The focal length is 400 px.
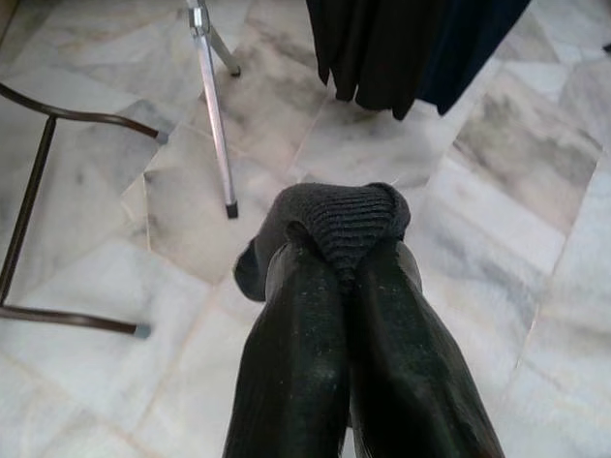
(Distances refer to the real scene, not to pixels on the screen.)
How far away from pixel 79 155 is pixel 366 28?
725mm

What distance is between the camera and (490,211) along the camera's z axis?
878 millimetres

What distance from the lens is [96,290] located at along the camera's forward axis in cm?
79.3

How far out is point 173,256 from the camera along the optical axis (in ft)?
2.714

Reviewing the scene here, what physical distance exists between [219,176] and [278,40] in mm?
515

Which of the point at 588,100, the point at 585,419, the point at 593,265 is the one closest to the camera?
the point at 585,419

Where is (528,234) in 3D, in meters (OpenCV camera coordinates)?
(0.487, 0.013, 0.853)

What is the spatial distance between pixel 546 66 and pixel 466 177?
1.617 feet

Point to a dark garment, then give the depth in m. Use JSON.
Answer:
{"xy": [336, 224], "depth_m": 0.073}

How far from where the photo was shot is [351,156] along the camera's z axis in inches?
37.21

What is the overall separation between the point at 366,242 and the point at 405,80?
763mm

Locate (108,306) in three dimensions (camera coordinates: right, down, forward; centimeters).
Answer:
(-38.7, 15.3, 77.7)

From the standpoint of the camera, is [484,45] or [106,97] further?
[106,97]

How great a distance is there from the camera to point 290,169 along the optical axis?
0.927 m

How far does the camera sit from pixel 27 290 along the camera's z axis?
0.795 metres

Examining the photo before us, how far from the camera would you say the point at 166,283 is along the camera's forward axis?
79.9 centimetres

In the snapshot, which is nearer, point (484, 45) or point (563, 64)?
point (484, 45)

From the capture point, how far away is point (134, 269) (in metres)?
0.814
